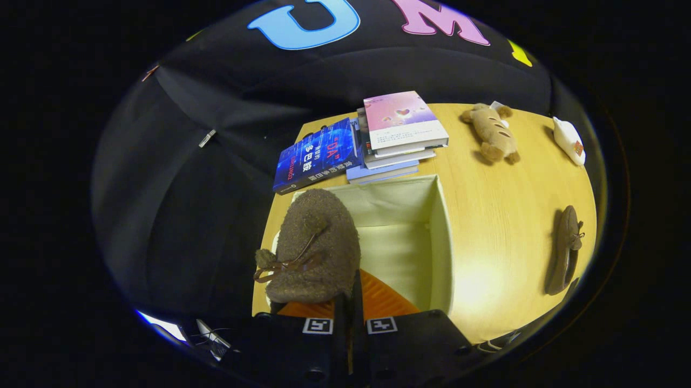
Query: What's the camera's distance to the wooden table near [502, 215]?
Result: 10.7 inches
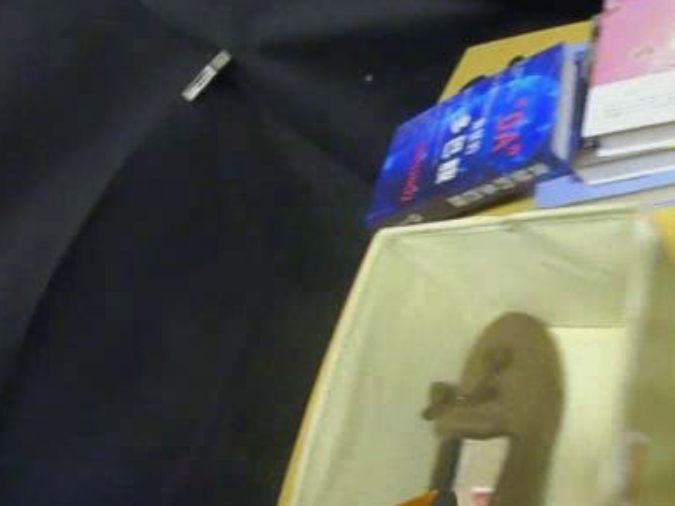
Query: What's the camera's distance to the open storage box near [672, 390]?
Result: 10.0 inches
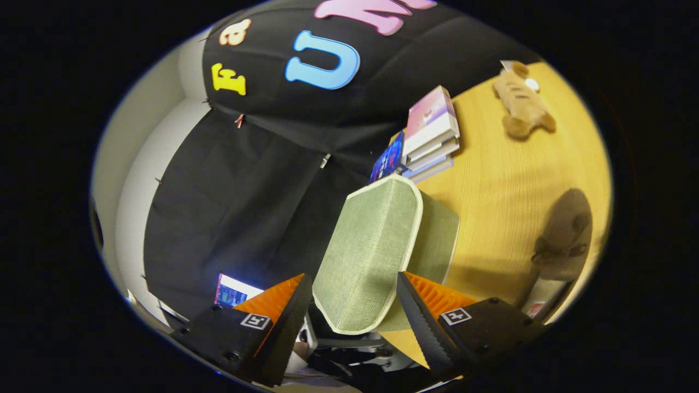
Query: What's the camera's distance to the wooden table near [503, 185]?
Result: 9.2 inches
